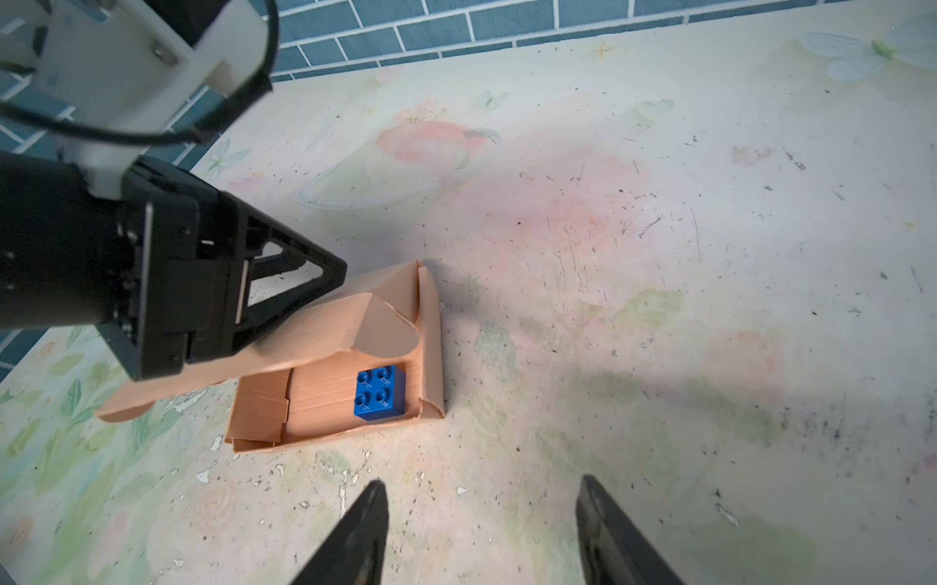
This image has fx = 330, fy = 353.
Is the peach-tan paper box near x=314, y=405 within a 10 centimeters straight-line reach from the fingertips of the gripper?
No.

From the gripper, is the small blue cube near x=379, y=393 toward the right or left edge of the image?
left

